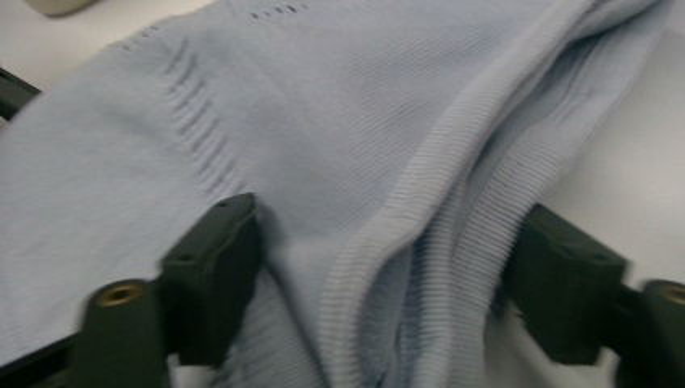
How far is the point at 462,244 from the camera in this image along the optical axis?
0.271 feet

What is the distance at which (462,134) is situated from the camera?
0.254 ft

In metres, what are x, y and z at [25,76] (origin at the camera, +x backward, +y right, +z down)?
(-0.210, -0.191, -0.070)

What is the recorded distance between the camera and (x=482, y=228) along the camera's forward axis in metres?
0.083

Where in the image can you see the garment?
(323, 122)

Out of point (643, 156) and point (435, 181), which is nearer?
point (435, 181)

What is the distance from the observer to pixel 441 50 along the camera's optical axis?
91mm

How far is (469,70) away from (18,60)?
27.6 cm

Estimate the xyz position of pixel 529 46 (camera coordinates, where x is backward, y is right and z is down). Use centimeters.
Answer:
(-8.4, 4.5, -3.5)

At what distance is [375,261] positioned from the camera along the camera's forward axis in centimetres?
7.0

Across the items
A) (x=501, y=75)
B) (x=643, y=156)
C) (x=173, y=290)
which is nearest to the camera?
(x=173, y=290)

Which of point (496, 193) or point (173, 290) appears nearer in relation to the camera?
point (173, 290)

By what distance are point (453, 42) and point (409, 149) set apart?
0.105 feet

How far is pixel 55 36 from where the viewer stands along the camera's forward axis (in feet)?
0.747

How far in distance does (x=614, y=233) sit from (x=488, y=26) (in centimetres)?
6.9

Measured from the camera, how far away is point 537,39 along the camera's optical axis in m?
0.084

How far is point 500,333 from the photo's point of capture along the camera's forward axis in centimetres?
8.5
